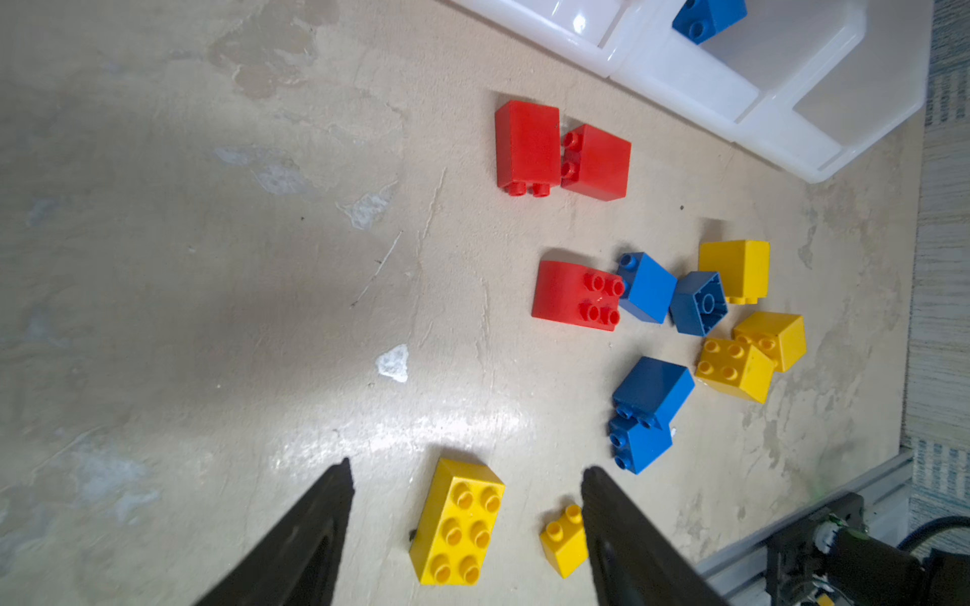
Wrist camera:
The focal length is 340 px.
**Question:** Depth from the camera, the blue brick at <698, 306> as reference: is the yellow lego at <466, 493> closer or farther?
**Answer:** closer

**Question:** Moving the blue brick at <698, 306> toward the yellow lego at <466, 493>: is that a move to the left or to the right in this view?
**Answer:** left

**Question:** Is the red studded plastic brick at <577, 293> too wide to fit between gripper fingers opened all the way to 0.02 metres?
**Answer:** Yes.

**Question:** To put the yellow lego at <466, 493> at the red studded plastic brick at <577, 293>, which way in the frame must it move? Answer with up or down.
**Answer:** up

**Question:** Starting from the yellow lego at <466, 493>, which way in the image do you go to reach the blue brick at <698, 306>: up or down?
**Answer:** up

